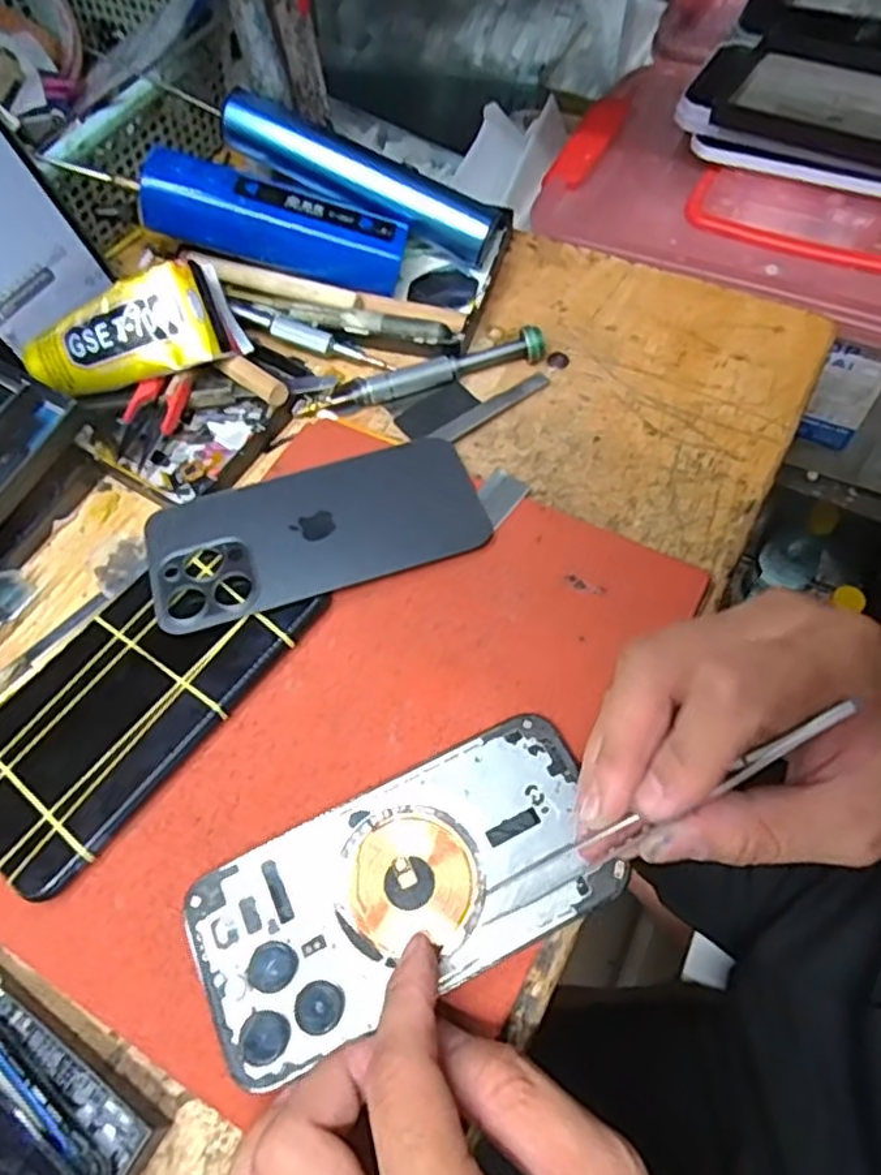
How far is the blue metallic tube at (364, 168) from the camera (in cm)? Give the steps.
Edges: (221, 107), (490, 240)
True size parallel to the image plane: about 16.2 cm
Size in pixels = sqrt((490 - 221)^2 + (240 - 107)^2) = 300 px
Focal length: about 760 px
Distance from the camera = focal length * true size / size in pixels = 760 * 16.2 / 300 = 41.0 cm
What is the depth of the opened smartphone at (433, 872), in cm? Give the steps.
Edges: (204, 991), (576, 785)
True size parallel to the image plane: about 14.7 cm
Size in pixels = sqrt((576 - 204)^2 + (991 - 785)^2) = 425 px
Distance from the camera = focal length * true size / size in pixels = 760 * 14.7 / 425 = 26.3 cm
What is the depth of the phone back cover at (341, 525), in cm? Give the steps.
Edges: (149, 579), (474, 486)
True size parallel to the image plane: about 14.9 cm
Size in pixels = sqrt((474 - 149)^2 + (579 - 486)^2) = 338 px
Distance from the camera = focal length * true size / size in pixels = 760 * 14.9 / 338 = 33.5 cm
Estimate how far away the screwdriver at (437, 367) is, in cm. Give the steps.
Edges: (294, 411), (545, 340)
True size parallel to the image plane: about 12.9 cm
Size in pixels = sqrt((545 - 294)^2 + (411 - 340)^2) = 261 px
Distance from the camera = focal length * true size / size in pixels = 760 * 12.9 / 261 = 37.6 cm
